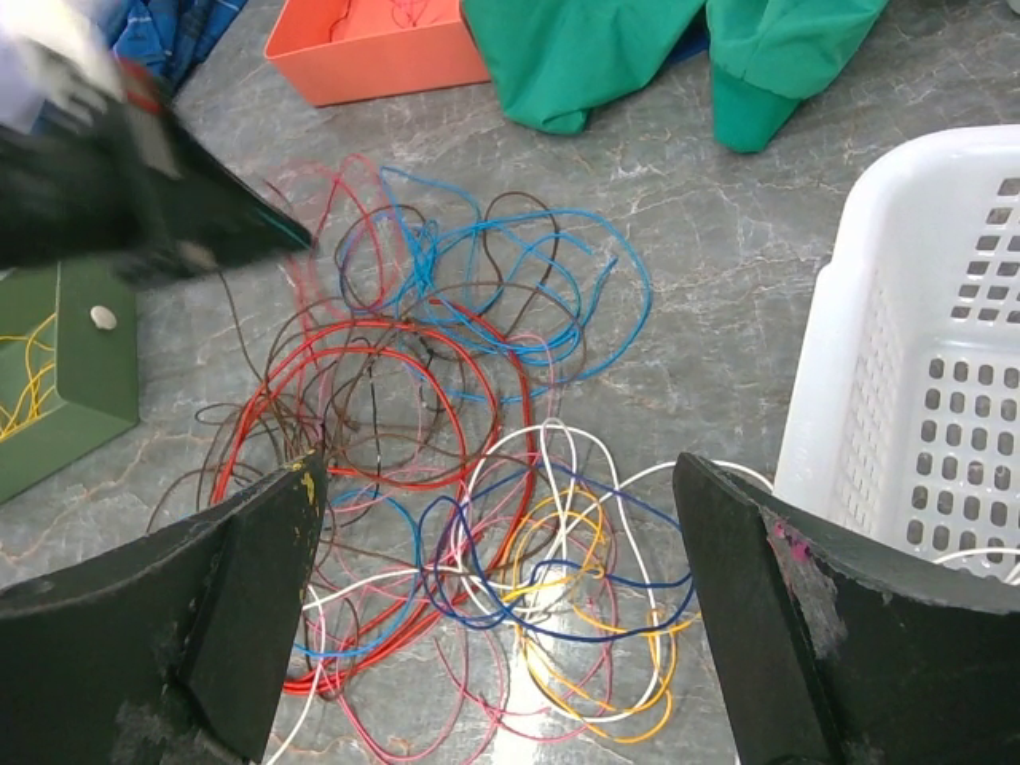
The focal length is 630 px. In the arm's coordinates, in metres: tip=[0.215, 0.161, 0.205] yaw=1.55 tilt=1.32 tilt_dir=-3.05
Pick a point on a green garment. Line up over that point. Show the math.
Green garment: pixel (561, 56)
Where the gripper would land: (653, 573)
Error right in the picture ≈ -0.017 m
Error up in the picture ≈ 0.323 m
Picture right, in the arm's axes = (cos(yaw), sin(yaw)) = (cos(1.55), sin(1.55)) = (0.021, 1.000)
Picture up, in the arm's axes = (-sin(yaw), cos(yaw)) = (-1.000, 0.021)
Move = error right · picture right + error up · picture up = -0.017 · (0.021, 1.000) + 0.323 · (-1.000, 0.021) = (-0.323, -0.010) m
New position = tip + move = (0.215, 0.161) + (-0.323, -0.010) = (-0.108, 0.151) m
Distance to move = √((-0.323)² + (-0.010)²) = 0.323 m
Lined up already (within 0.02 m)? 0.323 ≥ 0.02, so no
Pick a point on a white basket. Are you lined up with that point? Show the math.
White basket: pixel (901, 442)
Where the gripper would land: (653, 573)
Error right in the picture ≈ 0.120 m
Error up in the picture ≈ 0.050 m
Picture right, in the arm's axes = (cos(yaw), sin(yaw)) = (cos(1.55), sin(1.55)) = (0.021, 1.000)
Picture up, in the arm's axes = (-sin(yaw), cos(yaw)) = (-1.000, 0.021)
Move = error right · picture right + error up · picture up = 0.120 · (0.021, 1.000) + 0.050 · (-1.000, 0.021) = (-0.047, 0.121) m
New position = tip + move = (0.215, 0.161) + (-0.047, 0.121) = (0.168, 0.282) m
Distance to move = √((-0.047)² + 0.121²) = 0.130 m
Lined up (within 0.02 m)? 0.130 ≥ 0.02, so no
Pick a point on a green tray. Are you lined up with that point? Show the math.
Green tray: pixel (90, 407)
Where the gripper would land: (653, 573)
Error right in the picture ≈ -0.398 m
Error up in the picture ≈ 0.136 m
Picture right, in the arm's axes = (cos(yaw), sin(yaw)) = (cos(1.55), sin(1.55)) = (0.021, 1.000)
Picture up, in the arm's axes = (-sin(yaw), cos(yaw)) = (-1.000, 0.021)
Move = error right · picture right + error up · picture up = -0.398 · (0.021, 1.000) + 0.136 · (-1.000, 0.021) = (-0.144, -0.395) m
New position = tip + move = (0.215, 0.161) + (-0.144, -0.395) = (0.071, -0.234) m
Distance to move = √((-0.144)² + (-0.395)²) = 0.420 m
Lined up (within 0.02 m)? 0.420 ≥ 0.02, so no
